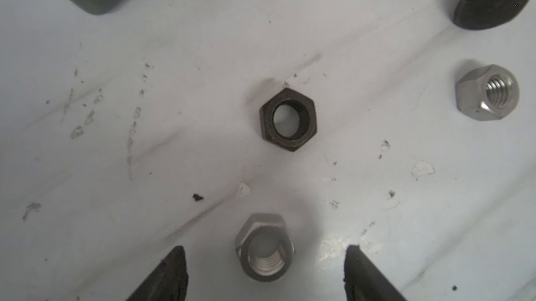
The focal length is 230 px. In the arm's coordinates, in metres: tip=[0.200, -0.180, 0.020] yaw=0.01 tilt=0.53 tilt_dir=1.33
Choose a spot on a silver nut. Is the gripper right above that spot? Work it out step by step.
Silver nut: pixel (488, 88)
Where the gripper would land: (263, 257)
Gap right in the image ≈ 0.116 m
Gap up in the image ≈ 0.071 m
Image right, in the arm's axes = (cos(yaw), sin(yaw)) = (cos(0.01), sin(0.01)) = (1.000, 0.010)
Image up, in the arm's axes = (-sin(yaw), cos(yaw)) = (-0.010, 1.000)
Move = gap right × image right + gap up × image up = 0.116 × (1.000, 0.010) + 0.071 × (-0.010, 1.000) = (0.115, 0.072) m
New position = tip + move = (0.200, -0.180) + (0.115, 0.072) = (0.315, -0.108) m
Distance to move = √(0.115² + 0.072²) = 0.136 m
Lined up (within 0.02 m)? 0.136 ≥ 0.02, so no
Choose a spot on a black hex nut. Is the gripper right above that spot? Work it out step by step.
Black hex nut: pixel (291, 98)
Where the gripper would land: (263, 257)
Gap right in the image ≈ 0.012 m
Gap up in the image ≈ 0.064 m
Image right, in the arm's axes = (cos(yaw), sin(yaw)) = (cos(0.01), sin(0.01)) = (1.000, 0.010)
Image up, in the arm's axes = (-sin(yaw), cos(yaw)) = (-0.010, 1.000)
Move = gap right × image right + gap up × image up = 0.012 × (1.000, 0.010) + 0.064 × (-0.010, 1.000) = (0.011, 0.064) m
New position = tip + move = (0.200, -0.180) + (0.011, 0.064) = (0.211, -0.116) m
Distance to move = √(0.011² + 0.064²) = 0.065 m
Lined up (within 0.02 m)? 0.065 ≥ 0.02, so no
